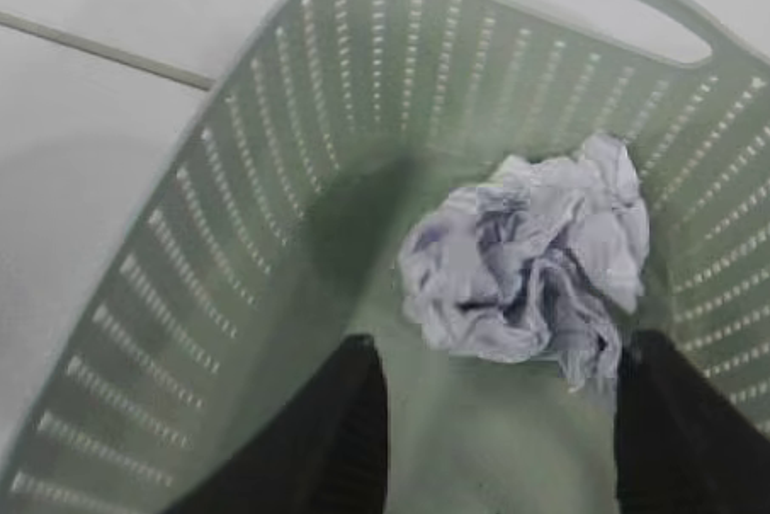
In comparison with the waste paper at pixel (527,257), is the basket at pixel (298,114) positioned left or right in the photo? Left
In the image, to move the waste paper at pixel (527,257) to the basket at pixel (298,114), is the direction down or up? Up
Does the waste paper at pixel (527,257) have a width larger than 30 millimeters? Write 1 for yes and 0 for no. 1
